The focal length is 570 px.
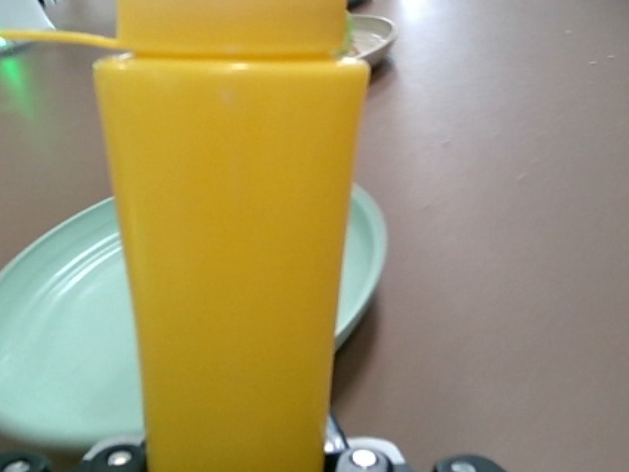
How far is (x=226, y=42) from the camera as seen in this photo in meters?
0.07

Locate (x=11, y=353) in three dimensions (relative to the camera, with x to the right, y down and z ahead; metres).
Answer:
(-0.138, 0.053, 0.256)

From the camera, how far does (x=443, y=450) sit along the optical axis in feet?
0.65

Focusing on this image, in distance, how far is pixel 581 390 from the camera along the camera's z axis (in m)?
0.21

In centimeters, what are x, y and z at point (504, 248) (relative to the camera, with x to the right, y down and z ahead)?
(9.3, 0.6, 28.3)

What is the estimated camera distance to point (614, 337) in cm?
22.6

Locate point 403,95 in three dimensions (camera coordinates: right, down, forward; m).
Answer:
(0.074, -0.117, 0.472)

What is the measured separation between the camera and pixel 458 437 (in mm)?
201

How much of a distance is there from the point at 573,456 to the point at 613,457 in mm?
12

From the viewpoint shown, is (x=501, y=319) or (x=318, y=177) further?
(x=501, y=319)

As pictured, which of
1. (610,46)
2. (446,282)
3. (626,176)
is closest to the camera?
(446,282)

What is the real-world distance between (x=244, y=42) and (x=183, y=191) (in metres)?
0.02

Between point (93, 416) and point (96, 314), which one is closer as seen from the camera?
point (93, 416)

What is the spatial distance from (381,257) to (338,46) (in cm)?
18.1

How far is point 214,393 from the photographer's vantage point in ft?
0.29

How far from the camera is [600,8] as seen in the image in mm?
580

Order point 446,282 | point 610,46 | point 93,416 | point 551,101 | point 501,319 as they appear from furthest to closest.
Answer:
point 610,46
point 551,101
point 446,282
point 501,319
point 93,416

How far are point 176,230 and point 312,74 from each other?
0.087ft

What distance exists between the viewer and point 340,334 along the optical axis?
0.22 metres

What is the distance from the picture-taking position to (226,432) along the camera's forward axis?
0.303ft

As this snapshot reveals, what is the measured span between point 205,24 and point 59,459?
0.671 feet

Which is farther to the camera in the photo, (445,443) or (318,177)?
(445,443)

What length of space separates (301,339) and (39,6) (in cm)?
114.7
